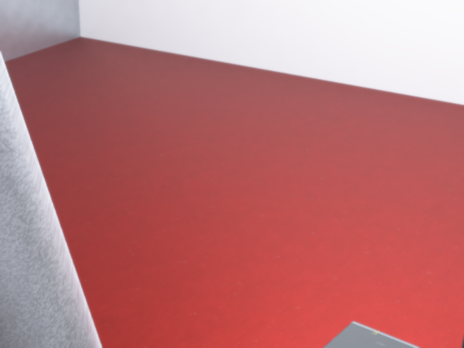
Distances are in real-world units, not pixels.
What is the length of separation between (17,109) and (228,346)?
1.719 m

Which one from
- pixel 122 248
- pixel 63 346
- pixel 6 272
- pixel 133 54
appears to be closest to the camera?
pixel 6 272

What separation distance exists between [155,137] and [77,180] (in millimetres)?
456

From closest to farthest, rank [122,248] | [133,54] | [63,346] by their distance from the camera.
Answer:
[63,346] → [122,248] → [133,54]

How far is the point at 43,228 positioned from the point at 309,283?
6.463ft

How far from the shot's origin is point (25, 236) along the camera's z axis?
0.891 ft

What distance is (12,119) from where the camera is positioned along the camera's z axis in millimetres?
269

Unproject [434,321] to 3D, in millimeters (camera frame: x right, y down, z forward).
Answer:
(488, 355, 2063)

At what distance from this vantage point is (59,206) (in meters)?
2.599

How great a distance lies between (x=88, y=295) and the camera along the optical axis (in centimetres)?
213.6

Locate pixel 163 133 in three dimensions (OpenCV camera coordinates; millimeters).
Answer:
(-255, -153, 3192)

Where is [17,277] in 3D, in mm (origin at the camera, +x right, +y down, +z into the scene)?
(-68, 33, 271)

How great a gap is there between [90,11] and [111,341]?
273.9 centimetres

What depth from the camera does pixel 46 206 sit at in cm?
28.6

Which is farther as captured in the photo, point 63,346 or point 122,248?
point 122,248

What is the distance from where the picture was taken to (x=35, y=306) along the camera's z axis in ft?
0.909

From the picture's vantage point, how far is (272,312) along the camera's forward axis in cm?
208.2

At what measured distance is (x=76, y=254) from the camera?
2325mm

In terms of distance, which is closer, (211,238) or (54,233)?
(54,233)

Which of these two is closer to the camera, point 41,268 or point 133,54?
point 41,268

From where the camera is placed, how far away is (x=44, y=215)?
0.282 m

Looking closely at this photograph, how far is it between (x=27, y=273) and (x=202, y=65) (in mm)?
3785
